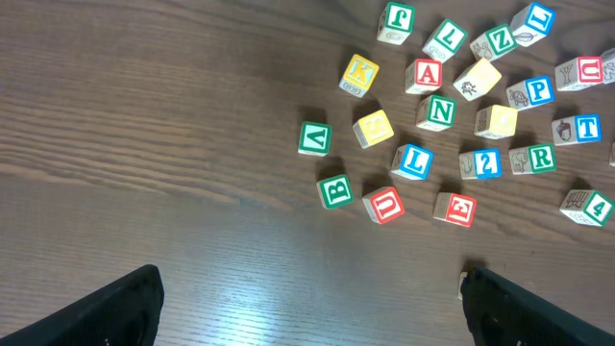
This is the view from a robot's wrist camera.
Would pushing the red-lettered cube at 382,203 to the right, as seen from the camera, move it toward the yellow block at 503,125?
yes
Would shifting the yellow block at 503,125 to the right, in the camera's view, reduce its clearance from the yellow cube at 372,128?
no
